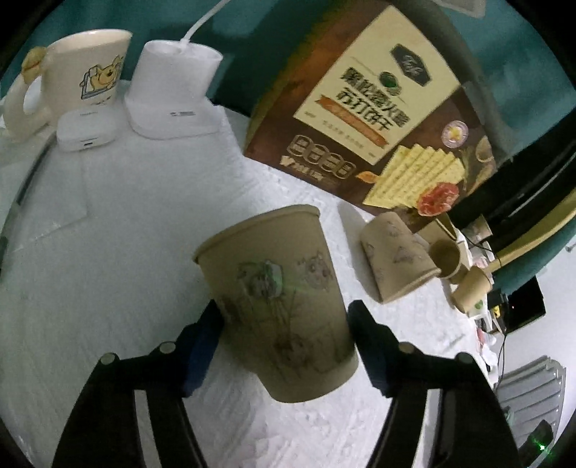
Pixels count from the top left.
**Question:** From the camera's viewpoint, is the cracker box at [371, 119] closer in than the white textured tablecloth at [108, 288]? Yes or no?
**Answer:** no

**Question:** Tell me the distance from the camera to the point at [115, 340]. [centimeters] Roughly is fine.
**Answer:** 8cm

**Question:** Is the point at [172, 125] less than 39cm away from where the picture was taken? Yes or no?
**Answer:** yes

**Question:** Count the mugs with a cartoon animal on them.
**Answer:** There is one mug with a cartoon animal on it.

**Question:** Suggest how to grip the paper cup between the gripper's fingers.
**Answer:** Gently, so it doesn't get crushed.

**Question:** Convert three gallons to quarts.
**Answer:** 12 quarts

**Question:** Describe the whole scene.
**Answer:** A black gripper reaches over a white surface, with a printed brown paper cup between its fingers. Behind it are more brown cups, a brown snack box with pictures of crackers, a mug with a cartoon animal on it and a white object with a cable. The background is a dark teal color.

